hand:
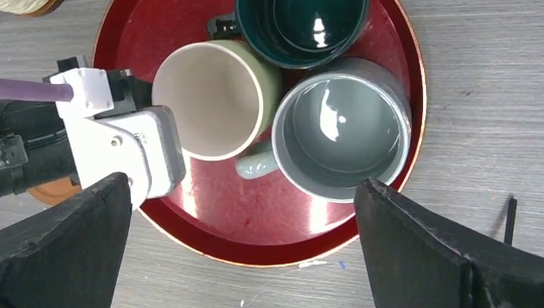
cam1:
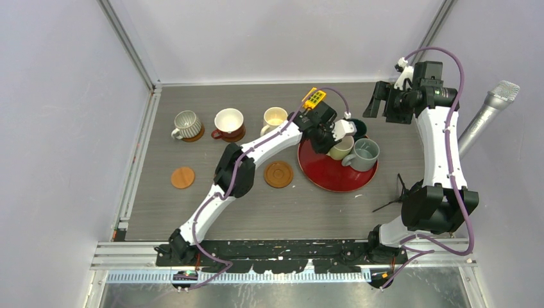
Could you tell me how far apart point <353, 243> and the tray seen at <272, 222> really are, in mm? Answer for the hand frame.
78
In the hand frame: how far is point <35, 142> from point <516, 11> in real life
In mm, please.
343
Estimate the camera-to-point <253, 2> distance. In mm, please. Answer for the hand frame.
308
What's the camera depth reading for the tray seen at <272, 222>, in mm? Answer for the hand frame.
420
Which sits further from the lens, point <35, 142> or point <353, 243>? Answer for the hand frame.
point <353, 243>
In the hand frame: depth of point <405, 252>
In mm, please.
105
